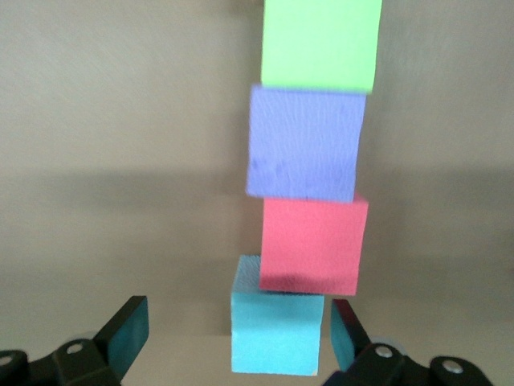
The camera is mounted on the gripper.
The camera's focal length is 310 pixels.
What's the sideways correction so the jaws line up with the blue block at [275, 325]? 2.1cm to the right
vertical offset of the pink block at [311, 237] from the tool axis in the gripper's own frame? 3.7cm up
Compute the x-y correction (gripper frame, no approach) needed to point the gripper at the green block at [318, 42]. 4.1cm to the right, 14.1cm up
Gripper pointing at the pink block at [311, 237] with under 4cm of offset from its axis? nope
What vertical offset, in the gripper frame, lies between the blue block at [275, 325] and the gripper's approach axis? 2.3cm down
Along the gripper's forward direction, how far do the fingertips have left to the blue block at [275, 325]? 3.3cm
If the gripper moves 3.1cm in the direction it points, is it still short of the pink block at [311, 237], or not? nope
